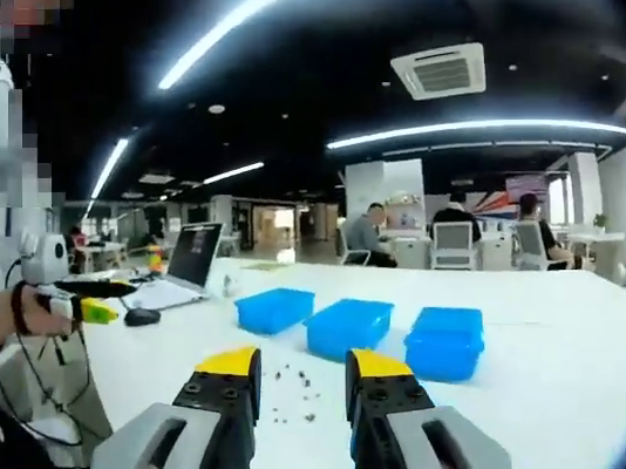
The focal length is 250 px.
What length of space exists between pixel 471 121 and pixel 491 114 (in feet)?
1.168

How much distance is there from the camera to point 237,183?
496.0 cm

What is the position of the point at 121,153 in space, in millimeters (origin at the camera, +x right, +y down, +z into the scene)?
(-3587, -1546, 3454)

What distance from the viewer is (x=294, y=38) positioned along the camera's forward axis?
1.720 m

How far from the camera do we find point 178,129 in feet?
10.829

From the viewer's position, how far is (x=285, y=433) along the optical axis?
200 millimetres

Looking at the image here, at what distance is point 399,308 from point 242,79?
2.801m

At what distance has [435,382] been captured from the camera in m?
0.266

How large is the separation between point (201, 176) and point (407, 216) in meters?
4.124

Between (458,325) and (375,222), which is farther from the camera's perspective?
(375,222)

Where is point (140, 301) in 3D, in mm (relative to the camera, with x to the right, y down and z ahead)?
(-510, 202, 586)

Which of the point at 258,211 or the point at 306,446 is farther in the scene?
the point at 258,211

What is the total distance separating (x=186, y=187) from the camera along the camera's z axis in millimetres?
4837

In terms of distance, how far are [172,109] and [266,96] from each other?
1.340 m

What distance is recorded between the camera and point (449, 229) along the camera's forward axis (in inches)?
93.51

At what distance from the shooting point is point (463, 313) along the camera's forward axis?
0.387 metres

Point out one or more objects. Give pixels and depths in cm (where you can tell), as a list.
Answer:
- resistors (304, 383): 29.9 cm
- bins (349, 326)

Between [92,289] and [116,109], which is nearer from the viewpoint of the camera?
[92,289]
